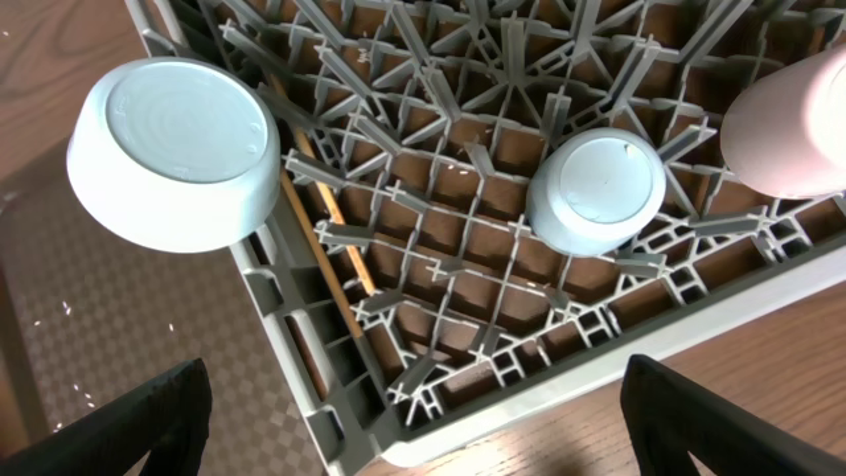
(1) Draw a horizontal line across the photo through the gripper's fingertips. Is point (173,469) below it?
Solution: Yes.
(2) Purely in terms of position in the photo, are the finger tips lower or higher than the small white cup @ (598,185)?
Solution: In the photo, the finger tips appear lower than the small white cup @ (598,185).
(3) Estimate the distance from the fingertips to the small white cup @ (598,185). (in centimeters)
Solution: That's about 16.0 centimeters.
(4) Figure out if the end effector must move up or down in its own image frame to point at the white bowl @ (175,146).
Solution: It has to go up to point at the white bowl @ (175,146).
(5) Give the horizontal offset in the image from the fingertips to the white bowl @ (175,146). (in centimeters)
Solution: 13.1 centimeters left to line up with the white bowl @ (175,146).
